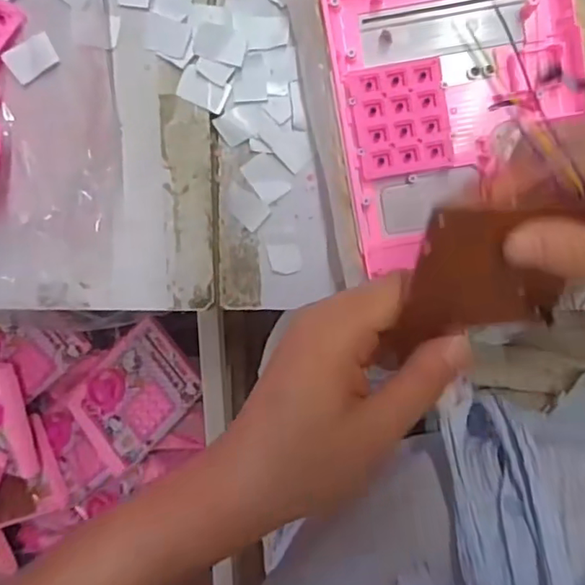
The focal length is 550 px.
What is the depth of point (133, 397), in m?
0.707
